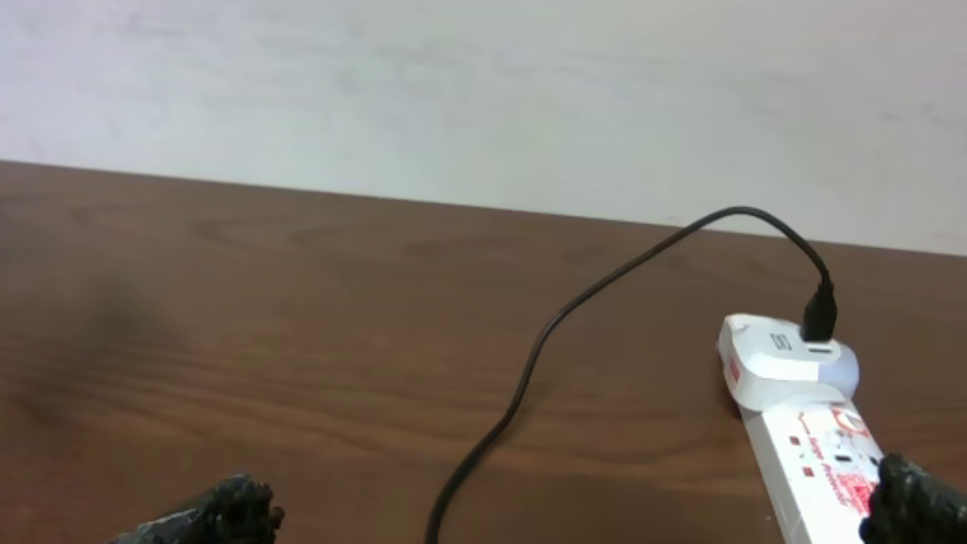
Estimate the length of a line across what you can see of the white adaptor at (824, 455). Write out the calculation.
Real span ≈ 6.2 cm
Endpoints: (763, 477), (870, 439)
Span in the image = √((870 - 763)² + (477 - 439)²) = 114 px
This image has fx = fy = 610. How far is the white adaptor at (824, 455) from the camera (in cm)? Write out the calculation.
Distance from the camera = focal length · real span / span in the image = 610 · 6.2 / 114 = 33.2 cm
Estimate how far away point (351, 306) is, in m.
0.441
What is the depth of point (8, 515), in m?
0.271
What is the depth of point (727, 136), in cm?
57.5
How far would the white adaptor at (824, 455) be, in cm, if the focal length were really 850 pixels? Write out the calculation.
Distance from the camera = focal length · real span / span in the image = 850 · 6.2 / 114 = 46.2 cm
